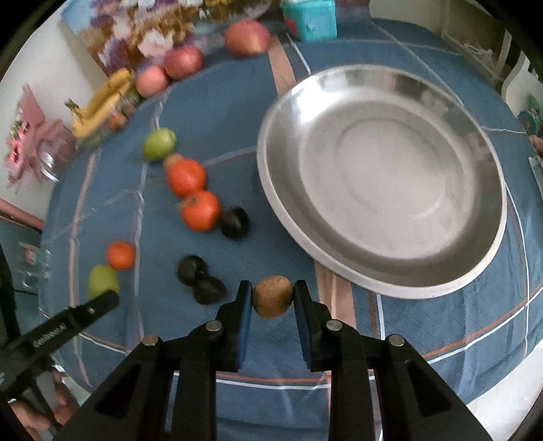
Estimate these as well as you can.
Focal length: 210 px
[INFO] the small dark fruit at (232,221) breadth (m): 0.024
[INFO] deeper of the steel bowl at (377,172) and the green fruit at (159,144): green fruit
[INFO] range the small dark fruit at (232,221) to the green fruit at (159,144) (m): 0.150
